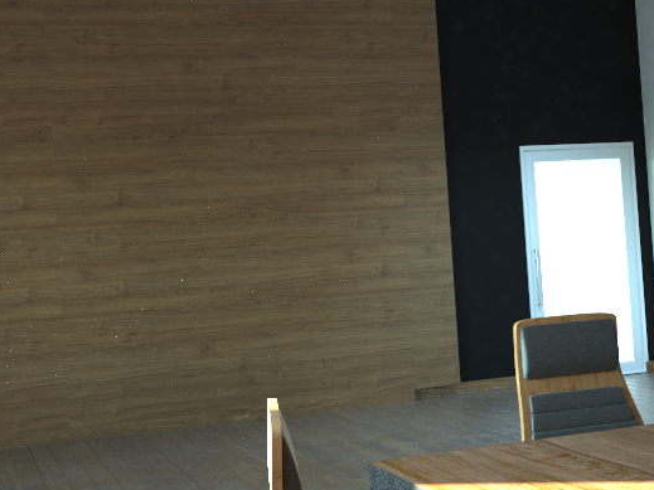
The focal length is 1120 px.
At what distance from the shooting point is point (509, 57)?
10098 mm

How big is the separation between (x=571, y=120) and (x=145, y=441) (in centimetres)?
485

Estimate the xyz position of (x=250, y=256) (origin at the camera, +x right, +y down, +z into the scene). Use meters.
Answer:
(-0.63, 0.09, 9.17)

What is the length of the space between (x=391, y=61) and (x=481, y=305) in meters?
2.31

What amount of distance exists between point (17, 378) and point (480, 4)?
514cm

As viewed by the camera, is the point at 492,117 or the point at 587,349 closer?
the point at 587,349

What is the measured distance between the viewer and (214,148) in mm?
9092

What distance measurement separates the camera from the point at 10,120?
856cm

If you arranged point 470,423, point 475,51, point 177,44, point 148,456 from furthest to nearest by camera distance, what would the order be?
1. point 475,51
2. point 177,44
3. point 470,423
4. point 148,456

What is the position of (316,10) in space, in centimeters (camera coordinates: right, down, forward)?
(-9, -199, 939)

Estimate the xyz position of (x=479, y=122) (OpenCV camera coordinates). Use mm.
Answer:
(1367, -1097, 9988)

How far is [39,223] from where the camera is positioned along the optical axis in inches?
339

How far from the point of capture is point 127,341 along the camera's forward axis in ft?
29.0

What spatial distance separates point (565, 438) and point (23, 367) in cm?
602

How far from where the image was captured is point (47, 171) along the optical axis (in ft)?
28.4

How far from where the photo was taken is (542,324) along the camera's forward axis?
3898 mm

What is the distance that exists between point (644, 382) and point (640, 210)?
65.6 inches

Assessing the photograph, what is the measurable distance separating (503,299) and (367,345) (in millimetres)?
1399

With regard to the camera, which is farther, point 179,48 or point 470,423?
point 179,48

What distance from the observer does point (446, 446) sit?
7527 millimetres

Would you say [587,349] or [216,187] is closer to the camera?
[587,349]

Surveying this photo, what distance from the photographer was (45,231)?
8.64m

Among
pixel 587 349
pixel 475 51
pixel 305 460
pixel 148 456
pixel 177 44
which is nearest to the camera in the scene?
pixel 587 349
